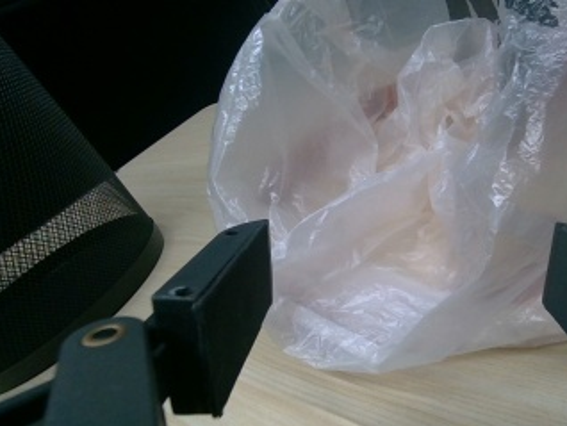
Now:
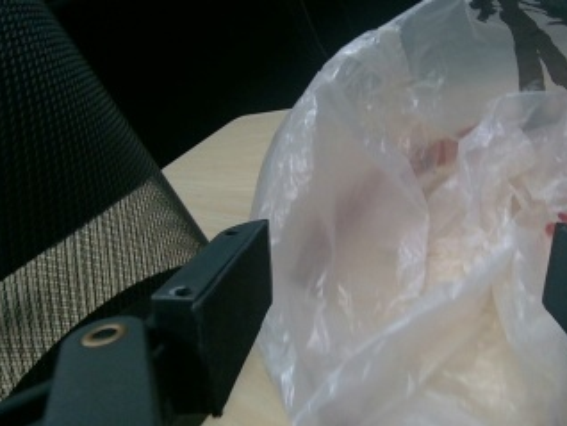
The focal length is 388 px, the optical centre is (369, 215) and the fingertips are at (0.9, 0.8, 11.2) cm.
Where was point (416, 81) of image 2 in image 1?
[357, 25]
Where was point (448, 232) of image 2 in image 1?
[395, 159]
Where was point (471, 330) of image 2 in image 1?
[411, 221]
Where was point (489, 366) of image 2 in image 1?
[427, 247]
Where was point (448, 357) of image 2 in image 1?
[390, 238]
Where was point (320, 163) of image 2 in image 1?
[268, 85]
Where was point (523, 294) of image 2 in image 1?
[447, 176]
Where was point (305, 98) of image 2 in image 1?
[252, 37]
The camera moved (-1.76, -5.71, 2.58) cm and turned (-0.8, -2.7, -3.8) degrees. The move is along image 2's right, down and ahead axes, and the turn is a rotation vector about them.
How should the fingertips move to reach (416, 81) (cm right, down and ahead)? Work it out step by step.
Match in image 1: (357, 25)
Lens distortion: small
With the camera's turn undone = (357, 25) rotated by (0.8, 2.7, 3.8) degrees = (388, 18)
Disparity in y = 18 − 81 = -63 px
Pixels from centre = 18 − 215 = -197 px
Depth = (focal length × move down − pixels from centre × move ahead) ÷ disparity = (388 × (-5.71) − (-197) × 2.58) ÷ (-63) = (-2215.48 − (-508.26)) ÷ (-63) = -1707.22 ÷ (-63) = 27.1 cm
Right of the camera = (x − centre x) × depth ÷ focal length = (416 − 369) × 27.1 ÷ 388 = 3.3 cm
Down from the camera = (y − centre y) × depth ÷ focal length = (81 − 215) × 27.1 ÷ 388 = -9.4 cm
From the fingertips = (right, down, depth) − fingertips = (3.3, -9.4, 27.1) − (0.9, 0.8, 11.2) = (2.4, -10.2, 15.9) cm
Is that point where the fingertips would close? no
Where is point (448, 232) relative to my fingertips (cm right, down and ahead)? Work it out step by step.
Match in image 1: (395, 159)
Lens distortion: small
With the camera's turn undone = (395, 159) rotated by (0.8, 2.7, 3.8) degrees = (417, 156)
Disparity in y = 156 − 232 = -76 px
Pixels from centre = 156 − 215 = -59 px
Depth = (focal length × move down − pixels from centre × move ahead) ÷ disparity = (388 × (-5.71) − (-59) × 2.58) ÷ (-76) = (-2215.48 − (-152.22)) ÷ (-76) = -2063.26 ÷ (-76) = 27.1 cm
Right of the camera = (x − centre x) × depth ÷ focal length = (448 − 369) × 27.1 ÷ 388 = 5.5 cm
Down from the camera = (y − centre y) × depth ÷ focal length = (232 − 215) × 27.1 ÷ 388 = 1.2 cm
From the fingertips = (right, down, depth) − fingertips = (5.5, 1.2, 27.1) − (0.9, 0.8, 11.2) = (4.6, 0.4, 15.9) cm
Is that point where the fingertips would close? no
